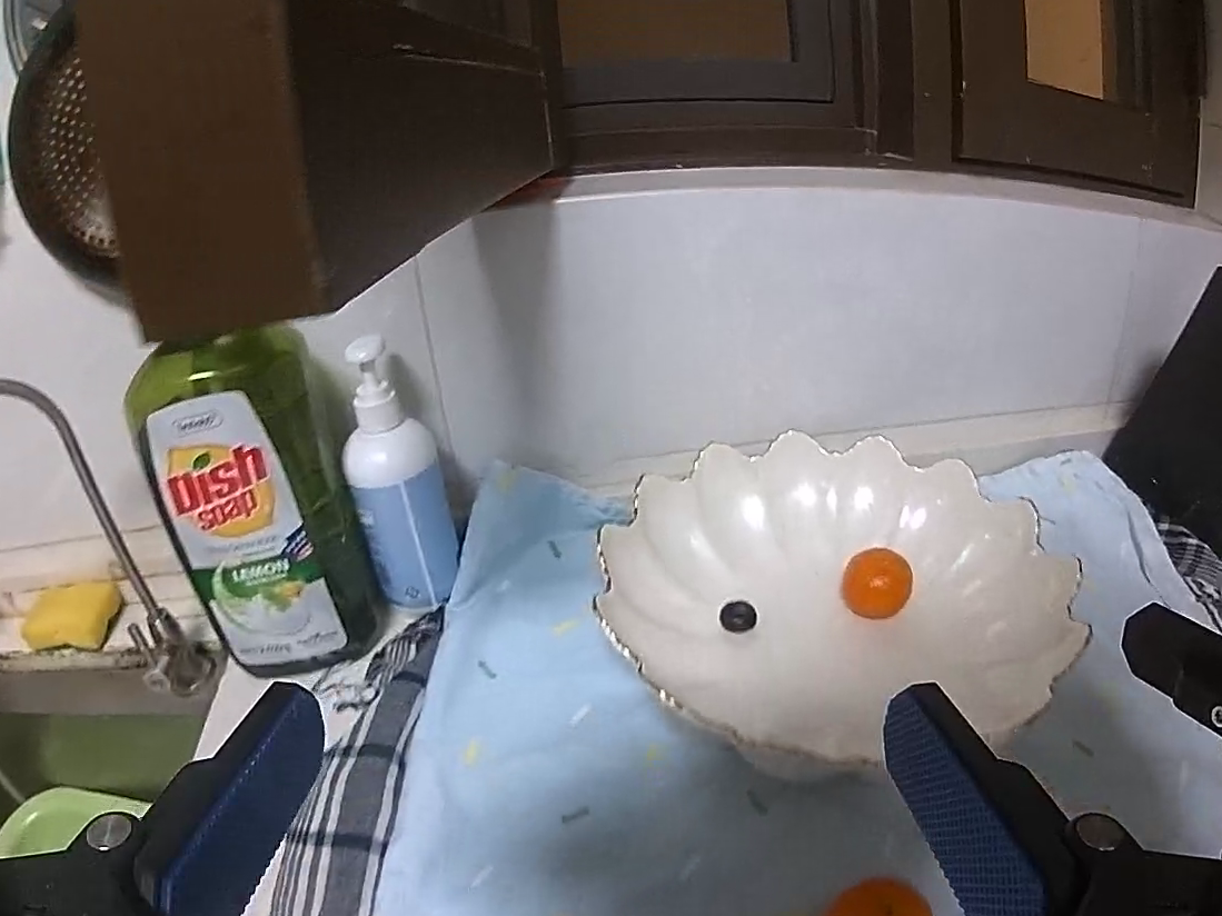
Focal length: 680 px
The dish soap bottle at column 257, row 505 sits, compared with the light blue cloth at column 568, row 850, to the left in the photo.
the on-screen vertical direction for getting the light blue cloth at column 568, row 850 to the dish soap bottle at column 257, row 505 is up
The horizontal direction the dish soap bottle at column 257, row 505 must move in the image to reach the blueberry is right.
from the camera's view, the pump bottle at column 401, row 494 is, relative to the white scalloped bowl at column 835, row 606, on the left.
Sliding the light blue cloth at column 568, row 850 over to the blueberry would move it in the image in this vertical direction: up.
